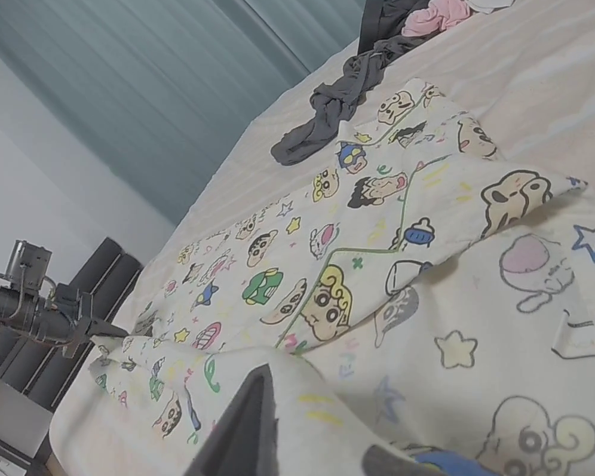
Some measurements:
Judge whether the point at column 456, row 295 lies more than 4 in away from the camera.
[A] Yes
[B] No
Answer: [A] Yes
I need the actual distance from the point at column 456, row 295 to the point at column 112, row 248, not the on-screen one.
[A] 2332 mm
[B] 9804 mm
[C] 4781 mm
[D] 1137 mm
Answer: [A] 2332 mm
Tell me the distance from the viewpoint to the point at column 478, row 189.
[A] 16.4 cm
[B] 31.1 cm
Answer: [A] 16.4 cm
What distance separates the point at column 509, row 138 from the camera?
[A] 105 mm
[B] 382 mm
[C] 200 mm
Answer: [C] 200 mm
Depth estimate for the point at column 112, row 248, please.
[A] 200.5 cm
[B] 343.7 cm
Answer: [A] 200.5 cm
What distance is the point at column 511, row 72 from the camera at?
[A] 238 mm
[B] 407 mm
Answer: [A] 238 mm
